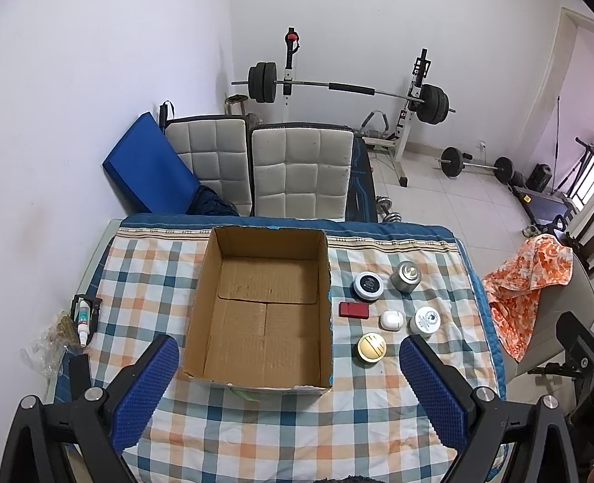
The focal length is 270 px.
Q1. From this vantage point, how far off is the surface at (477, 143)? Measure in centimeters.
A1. 226.9 centimeters

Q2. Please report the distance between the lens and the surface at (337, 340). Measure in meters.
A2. 0.561 meters

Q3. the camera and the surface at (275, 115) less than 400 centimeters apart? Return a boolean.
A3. True

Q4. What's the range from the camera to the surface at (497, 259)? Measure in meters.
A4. 1.678 meters

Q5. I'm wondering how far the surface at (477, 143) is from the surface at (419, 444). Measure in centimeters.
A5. 288.7 centimeters

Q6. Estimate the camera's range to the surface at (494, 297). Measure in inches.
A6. 37.1 inches

